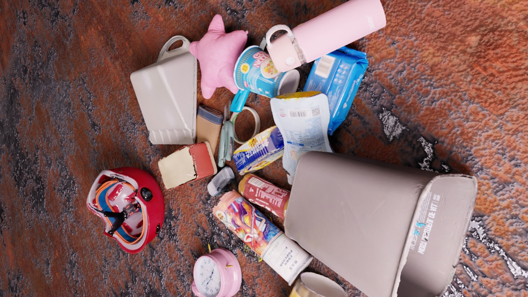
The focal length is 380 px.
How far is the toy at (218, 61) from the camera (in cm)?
86.6
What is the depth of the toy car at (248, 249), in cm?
82.2
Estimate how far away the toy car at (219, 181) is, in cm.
90.1
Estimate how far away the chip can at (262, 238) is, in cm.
76.4
